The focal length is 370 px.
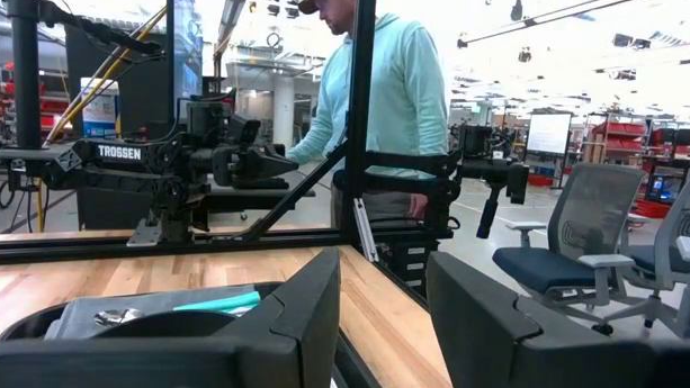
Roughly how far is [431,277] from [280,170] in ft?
1.834

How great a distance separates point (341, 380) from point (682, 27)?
6.242m

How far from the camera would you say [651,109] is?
16.125 ft

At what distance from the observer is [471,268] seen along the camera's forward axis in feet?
0.295

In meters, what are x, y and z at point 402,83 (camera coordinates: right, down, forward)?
(0.159, -0.304, 1.008)

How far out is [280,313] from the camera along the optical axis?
0.219 feet

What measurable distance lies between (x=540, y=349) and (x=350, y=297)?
50.7cm

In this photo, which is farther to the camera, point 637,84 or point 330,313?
point 637,84

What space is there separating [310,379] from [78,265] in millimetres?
664

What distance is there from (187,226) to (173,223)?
1.03 inches

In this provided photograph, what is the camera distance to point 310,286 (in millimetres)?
79

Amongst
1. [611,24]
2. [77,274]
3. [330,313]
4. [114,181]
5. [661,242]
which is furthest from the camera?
[611,24]

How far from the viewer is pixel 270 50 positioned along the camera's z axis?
15.899 feet

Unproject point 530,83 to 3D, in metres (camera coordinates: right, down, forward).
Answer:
(2.582, -1.532, 5.015)

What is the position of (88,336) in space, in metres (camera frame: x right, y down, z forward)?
(-0.263, 0.147, 0.373)

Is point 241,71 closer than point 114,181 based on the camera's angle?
No

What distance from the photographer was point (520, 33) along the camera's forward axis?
4810 mm

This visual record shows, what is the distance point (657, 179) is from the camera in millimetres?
4392

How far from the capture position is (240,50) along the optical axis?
186.94 inches

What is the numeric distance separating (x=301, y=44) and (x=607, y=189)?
13.655ft

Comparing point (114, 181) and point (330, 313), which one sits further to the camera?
point (114, 181)

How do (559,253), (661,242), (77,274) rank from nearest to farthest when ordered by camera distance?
(77,274)
(661,242)
(559,253)

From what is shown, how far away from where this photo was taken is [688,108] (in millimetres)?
4645
